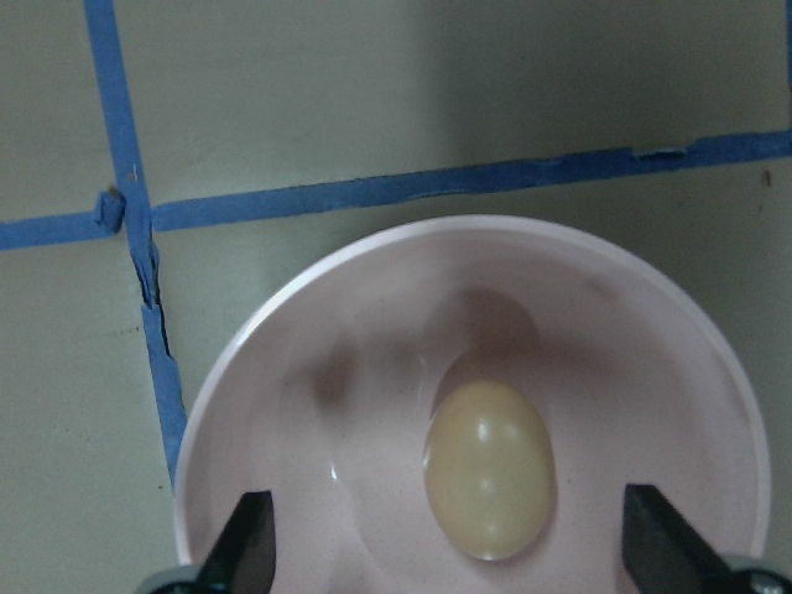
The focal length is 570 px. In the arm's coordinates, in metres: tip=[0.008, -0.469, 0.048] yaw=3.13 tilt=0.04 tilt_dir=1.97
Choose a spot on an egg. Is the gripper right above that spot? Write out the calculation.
Egg: pixel (488, 452)
Spot straight below the gripper: (438, 474)
Error right in the image ≈ 0.015 m
Error up in the image ≈ 0.008 m
Image right, in the arm's axes = (cos(yaw), sin(yaw)) = (cos(3.13), sin(3.13)) = (-1.000, 0.012)
Image up, in the arm's axes = (-sin(yaw), cos(yaw)) = (-0.012, -1.000)
Move = error right × image right + error up × image up = 0.015 × (-1.000, 0.012) + 0.008 × (-0.012, -1.000) = (-0.015, -0.008) m
Goal = tip + move = (0.008, -0.469) + (-0.015, -0.008) = (-0.007, -0.477) m
Length of the move = √((-0.015)² + (-0.008)²) = 0.017 m
Lined up (within 0.02 m)? 0.017 < 0.02, so yes
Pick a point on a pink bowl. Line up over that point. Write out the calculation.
Pink bowl: pixel (317, 401)
Spot straight below the gripper: (438, 474)
Error right in the image ≈ -0.040 m
Error up in the image ≈ 0.017 m
Image right, in the arm's axes = (cos(yaw), sin(yaw)) = (cos(3.13), sin(3.13)) = (-1.000, 0.012)
Image up, in the arm's axes = (-sin(yaw), cos(yaw)) = (-0.012, -1.000)
Move = error right × image right + error up × image up = -0.040 × (-1.000, 0.012) + 0.017 × (-0.012, -1.000) = (0.040, -0.017) m
Goal = tip + move = (0.008, -0.469) + (0.040, -0.017) = (0.048, -0.486) m
Length of the move = √(0.040² + (-0.017)²) = 0.043 m
Lined up to begin with (within 0.02 m)? 0.043 ≥ 0.02, so no
